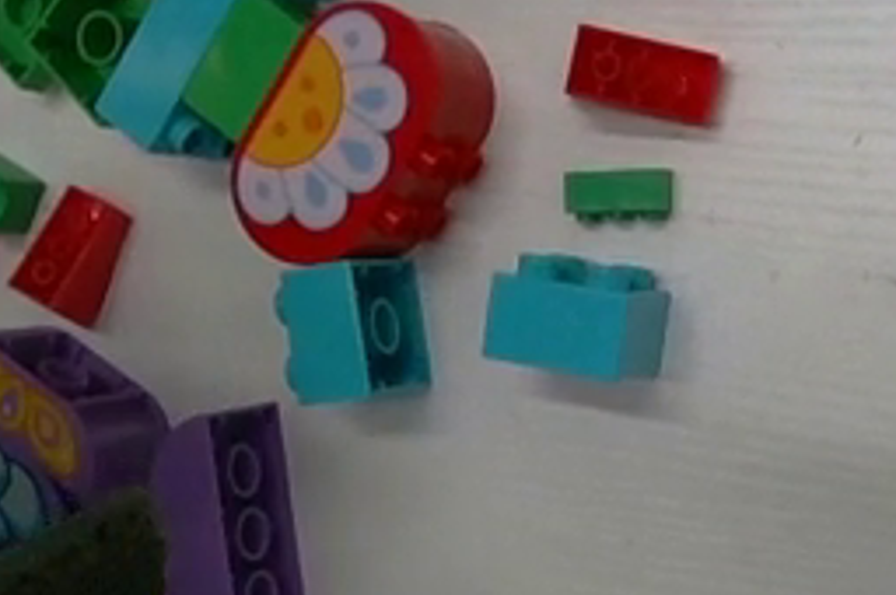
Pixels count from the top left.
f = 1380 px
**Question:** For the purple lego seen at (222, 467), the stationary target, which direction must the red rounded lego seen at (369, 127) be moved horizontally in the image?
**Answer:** Left.

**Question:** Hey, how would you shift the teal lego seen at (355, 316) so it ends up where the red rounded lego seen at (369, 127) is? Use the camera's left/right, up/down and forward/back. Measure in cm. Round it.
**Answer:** 0 centimetres to the right / 4 centimetres up / 1 centimetre back.

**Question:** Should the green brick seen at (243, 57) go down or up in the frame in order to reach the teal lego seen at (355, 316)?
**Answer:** Down.

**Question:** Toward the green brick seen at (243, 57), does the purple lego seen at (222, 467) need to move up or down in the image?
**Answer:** Up.

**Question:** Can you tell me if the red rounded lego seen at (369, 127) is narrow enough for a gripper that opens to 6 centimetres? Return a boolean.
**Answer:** True

